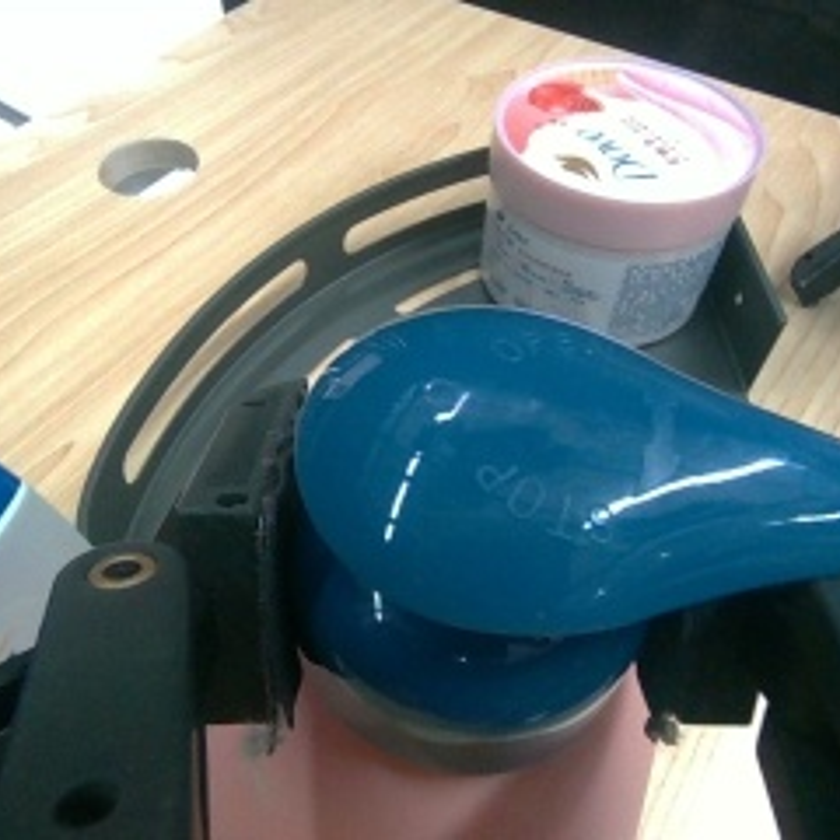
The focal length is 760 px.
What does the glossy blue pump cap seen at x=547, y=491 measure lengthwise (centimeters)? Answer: 5.2 centimetres.
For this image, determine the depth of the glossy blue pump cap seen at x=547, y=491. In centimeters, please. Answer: 7.1 centimetres.
